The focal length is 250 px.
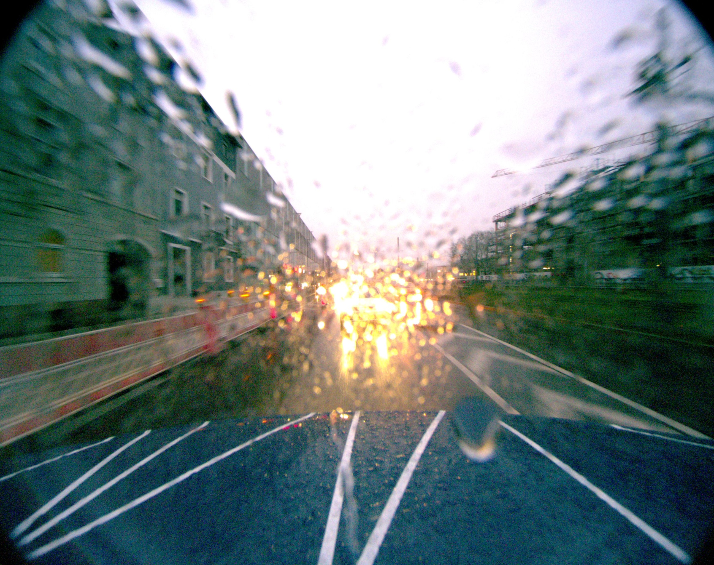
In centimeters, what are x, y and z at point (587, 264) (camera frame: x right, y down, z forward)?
(4030, -366, 4410)

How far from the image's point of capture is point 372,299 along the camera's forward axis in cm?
1037

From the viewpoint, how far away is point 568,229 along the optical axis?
52.0 metres

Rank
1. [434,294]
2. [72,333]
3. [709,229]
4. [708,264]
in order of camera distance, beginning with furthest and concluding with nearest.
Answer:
[709,229], [708,264], [434,294], [72,333]

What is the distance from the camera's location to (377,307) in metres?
10.2

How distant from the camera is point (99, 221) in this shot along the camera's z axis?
1079cm

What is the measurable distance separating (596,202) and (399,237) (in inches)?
1425

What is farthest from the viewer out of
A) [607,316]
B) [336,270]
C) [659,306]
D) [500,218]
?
[500,218]

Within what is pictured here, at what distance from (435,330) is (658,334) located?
5.25 m

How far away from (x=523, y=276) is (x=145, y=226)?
62.6 meters

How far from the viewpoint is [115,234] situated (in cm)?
1163

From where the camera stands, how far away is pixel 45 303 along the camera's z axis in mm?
8868

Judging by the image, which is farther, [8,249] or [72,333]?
[8,249]

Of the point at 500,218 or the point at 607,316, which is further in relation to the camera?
the point at 500,218

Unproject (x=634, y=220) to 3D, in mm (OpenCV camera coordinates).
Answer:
(42549, -9998, 38584)

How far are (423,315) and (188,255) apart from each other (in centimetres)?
1587

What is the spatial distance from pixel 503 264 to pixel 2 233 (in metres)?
84.6

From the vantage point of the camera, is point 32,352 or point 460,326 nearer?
point 32,352

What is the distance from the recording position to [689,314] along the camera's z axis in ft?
34.0

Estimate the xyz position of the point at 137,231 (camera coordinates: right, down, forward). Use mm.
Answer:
(-11280, -2717, 12769)

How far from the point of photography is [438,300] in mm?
19416

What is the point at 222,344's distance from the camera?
244 inches

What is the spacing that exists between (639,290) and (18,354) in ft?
122
